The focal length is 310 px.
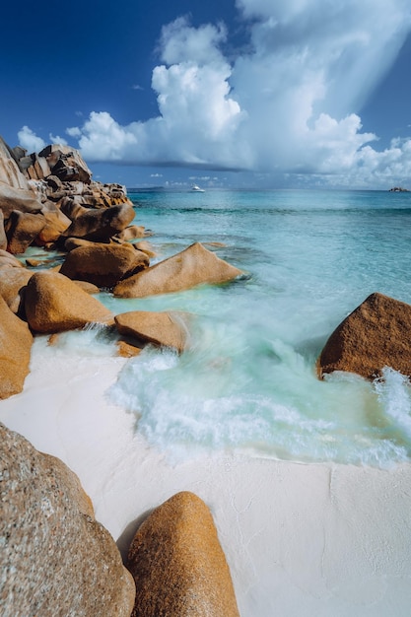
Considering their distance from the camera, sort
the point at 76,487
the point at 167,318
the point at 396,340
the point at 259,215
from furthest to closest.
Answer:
1. the point at 259,215
2. the point at 167,318
3. the point at 396,340
4. the point at 76,487

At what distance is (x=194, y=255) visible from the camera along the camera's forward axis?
7.04 m

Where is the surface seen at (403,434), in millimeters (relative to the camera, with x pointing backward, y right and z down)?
(-2805, 1793, 1137)

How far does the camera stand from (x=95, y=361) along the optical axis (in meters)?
3.99

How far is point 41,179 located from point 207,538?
3658cm

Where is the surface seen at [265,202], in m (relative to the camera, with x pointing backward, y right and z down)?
(-48.94, 9.49, -16.73)

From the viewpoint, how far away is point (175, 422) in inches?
117

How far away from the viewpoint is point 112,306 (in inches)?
238

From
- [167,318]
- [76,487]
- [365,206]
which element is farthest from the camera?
[365,206]

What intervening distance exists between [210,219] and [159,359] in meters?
22.0

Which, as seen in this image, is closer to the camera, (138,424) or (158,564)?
(158,564)

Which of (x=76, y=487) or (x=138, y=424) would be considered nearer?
(x=76, y=487)

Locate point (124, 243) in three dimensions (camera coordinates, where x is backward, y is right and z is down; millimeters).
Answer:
(-10219, -2664, -2128)

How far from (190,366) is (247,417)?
3.78 ft

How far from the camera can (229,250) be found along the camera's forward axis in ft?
38.3

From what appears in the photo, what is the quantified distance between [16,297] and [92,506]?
3811mm

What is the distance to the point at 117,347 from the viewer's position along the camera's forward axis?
13.9ft

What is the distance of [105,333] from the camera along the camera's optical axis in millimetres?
4480

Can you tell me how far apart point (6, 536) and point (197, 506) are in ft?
4.36

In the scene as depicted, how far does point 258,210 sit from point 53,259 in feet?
88.0

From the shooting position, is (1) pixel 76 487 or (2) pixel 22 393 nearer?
(1) pixel 76 487

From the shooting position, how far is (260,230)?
17703mm

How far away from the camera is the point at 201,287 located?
22.9 feet
